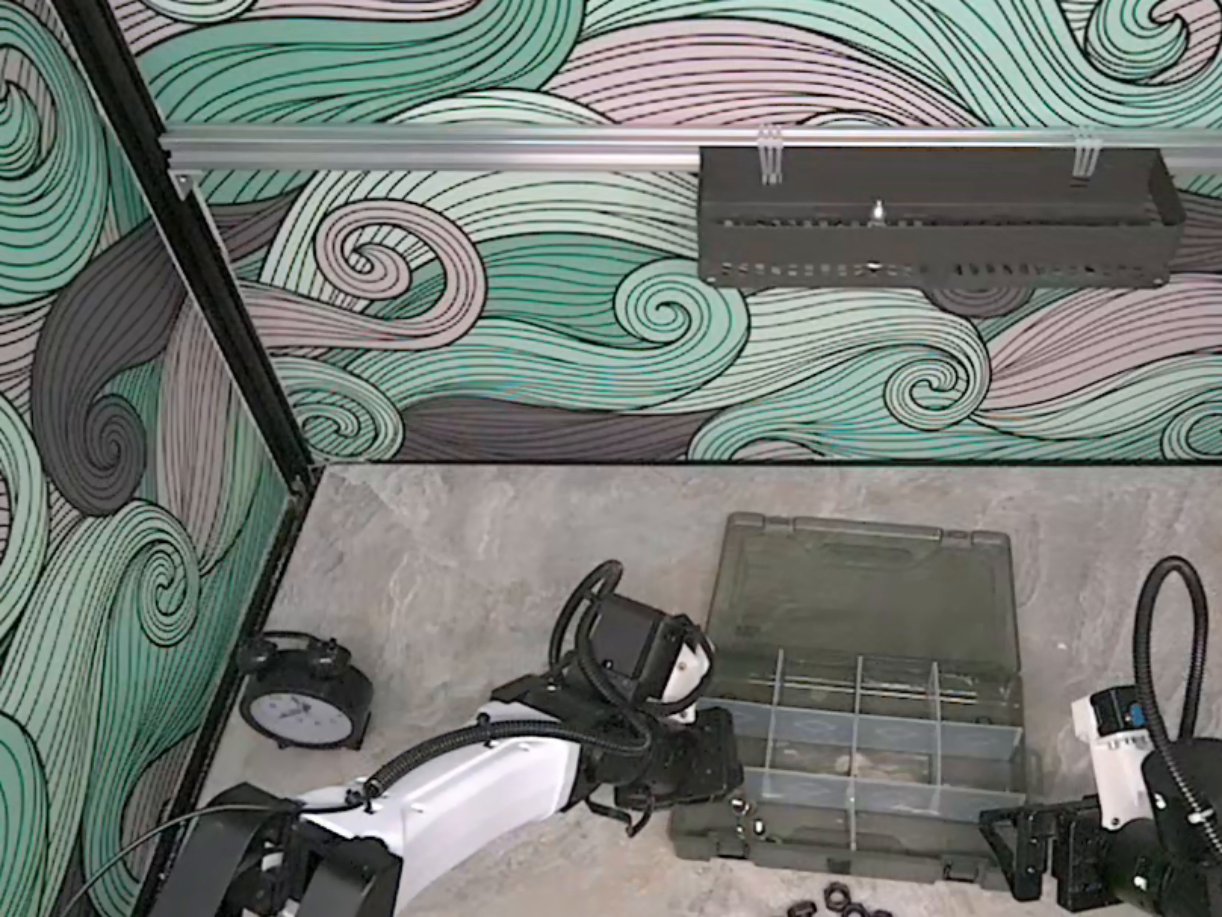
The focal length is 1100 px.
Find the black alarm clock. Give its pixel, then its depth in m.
(304, 692), 0.946 m
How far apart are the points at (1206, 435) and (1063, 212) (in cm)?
39.6
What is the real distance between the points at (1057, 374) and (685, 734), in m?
0.625
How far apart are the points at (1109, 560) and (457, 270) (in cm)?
72.8
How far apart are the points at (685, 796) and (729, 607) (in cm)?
30.3
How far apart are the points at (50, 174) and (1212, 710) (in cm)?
108.8
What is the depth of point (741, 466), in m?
1.253
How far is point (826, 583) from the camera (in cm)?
114.4
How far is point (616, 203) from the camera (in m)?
1.026
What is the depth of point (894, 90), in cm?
94.7
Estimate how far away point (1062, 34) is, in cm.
91.2
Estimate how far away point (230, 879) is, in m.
0.471
